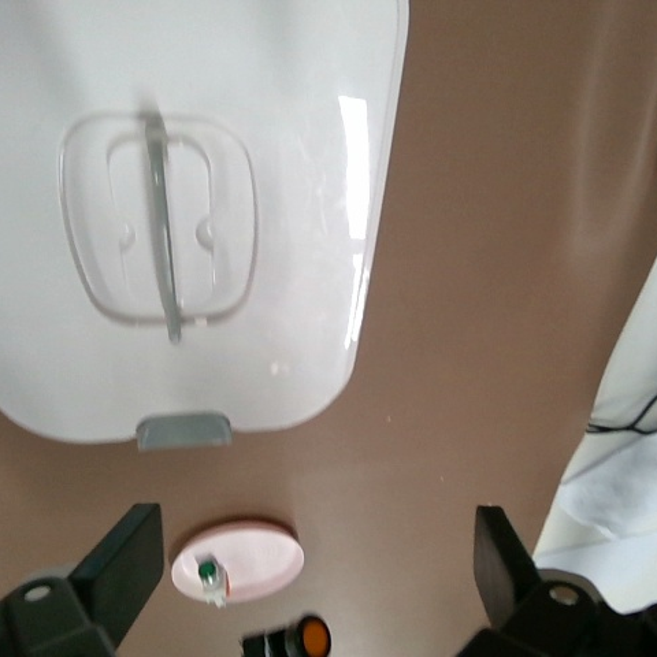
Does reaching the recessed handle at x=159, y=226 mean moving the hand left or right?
left
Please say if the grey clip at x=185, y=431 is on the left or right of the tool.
left
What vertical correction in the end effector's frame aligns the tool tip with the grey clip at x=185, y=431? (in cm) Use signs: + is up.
-2.4
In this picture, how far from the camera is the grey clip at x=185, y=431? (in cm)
37.1
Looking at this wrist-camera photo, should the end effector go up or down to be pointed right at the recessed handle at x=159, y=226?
up
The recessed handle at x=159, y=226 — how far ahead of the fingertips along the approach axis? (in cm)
12.6
